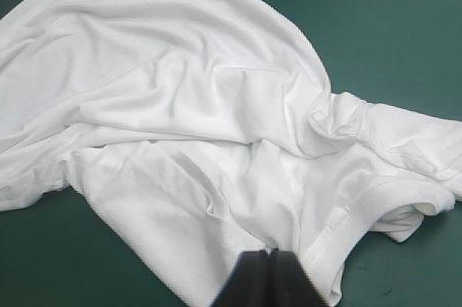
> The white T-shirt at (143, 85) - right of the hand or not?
No.
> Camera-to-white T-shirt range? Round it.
Depth: 47 centimeters.
